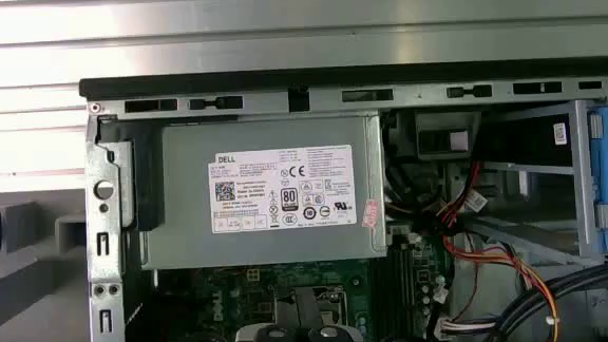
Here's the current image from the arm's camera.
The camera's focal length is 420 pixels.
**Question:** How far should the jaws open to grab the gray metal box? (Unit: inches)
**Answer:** About 3.0 in.

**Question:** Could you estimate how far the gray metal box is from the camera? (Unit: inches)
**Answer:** Around 8.7 in.

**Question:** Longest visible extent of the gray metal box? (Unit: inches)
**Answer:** About 4.6 in.

